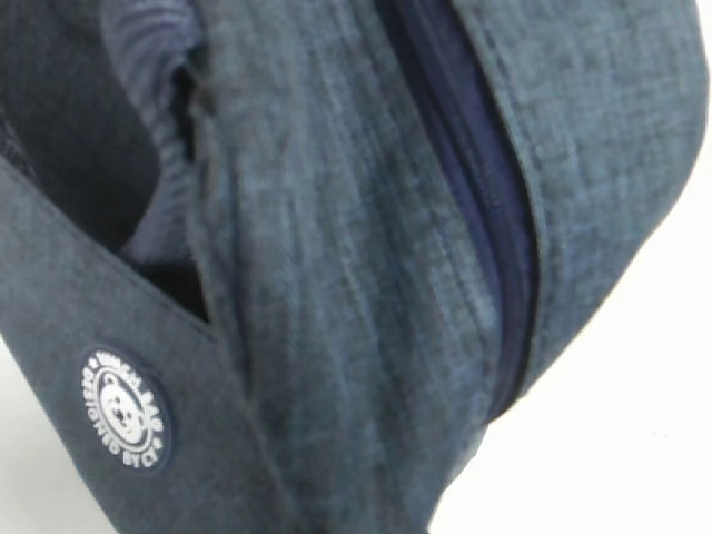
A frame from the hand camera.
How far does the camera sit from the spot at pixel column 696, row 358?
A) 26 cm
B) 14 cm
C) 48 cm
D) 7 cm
A) 26 cm
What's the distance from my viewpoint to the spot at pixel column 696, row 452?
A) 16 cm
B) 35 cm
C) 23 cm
C) 23 cm
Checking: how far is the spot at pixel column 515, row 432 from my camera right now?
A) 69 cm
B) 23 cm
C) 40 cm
B) 23 cm
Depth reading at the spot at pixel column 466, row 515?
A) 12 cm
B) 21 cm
B) 21 cm
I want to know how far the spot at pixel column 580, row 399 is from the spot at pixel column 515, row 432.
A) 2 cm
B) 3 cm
B) 3 cm
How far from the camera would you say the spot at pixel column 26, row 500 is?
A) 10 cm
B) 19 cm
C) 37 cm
B) 19 cm
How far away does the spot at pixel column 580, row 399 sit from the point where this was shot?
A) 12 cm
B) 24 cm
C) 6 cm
B) 24 cm
